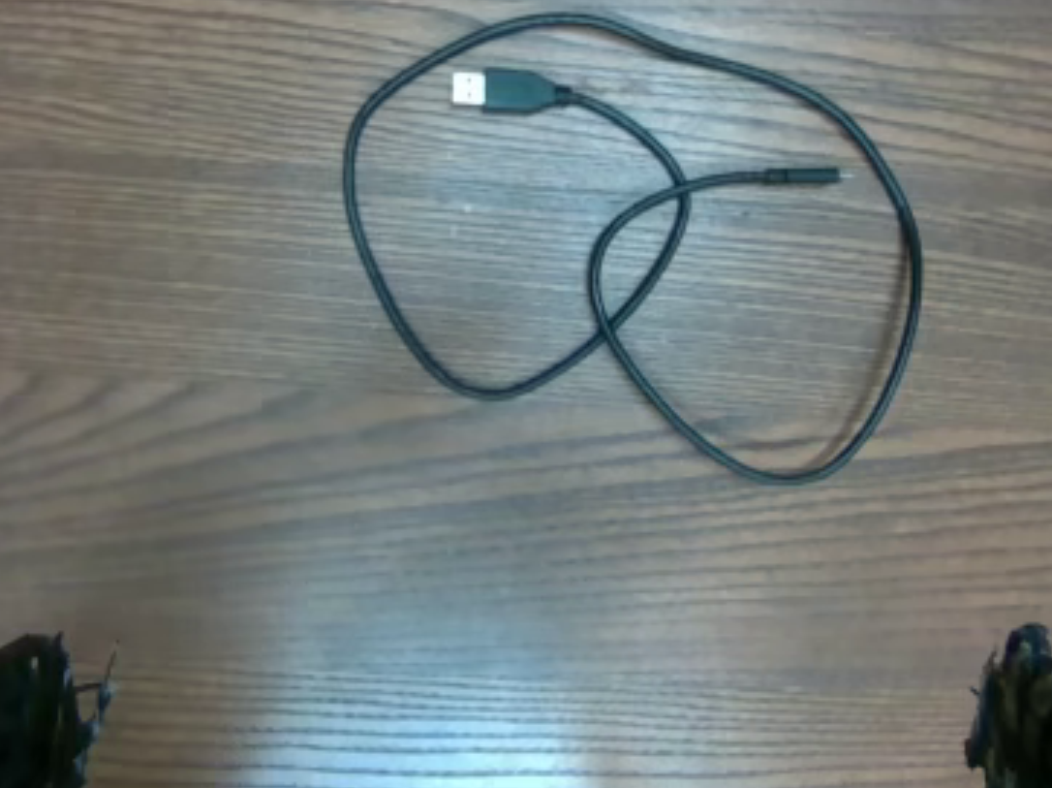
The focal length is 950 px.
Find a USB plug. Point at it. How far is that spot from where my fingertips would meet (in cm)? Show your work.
Where the fingertips would meet: pixel (534, 697), depth ≈ 9.5 cm
USB plug: pixel (498, 88), depth ≈ 37.5 cm
Ahead = object depth - fingertip depth = 37.5 - 9.5 = 28.0 cm
Right of the fingertips ≈ -1.7 cm
Down from the fingertips ≈ -14.3 cm
Distance = √(ahead² + right² + down²) = √(28.0² + (-1.7)² + (-14.3)²) = 31.5 cm
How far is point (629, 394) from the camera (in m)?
0.399
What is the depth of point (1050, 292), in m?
0.405
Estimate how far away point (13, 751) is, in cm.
8.5
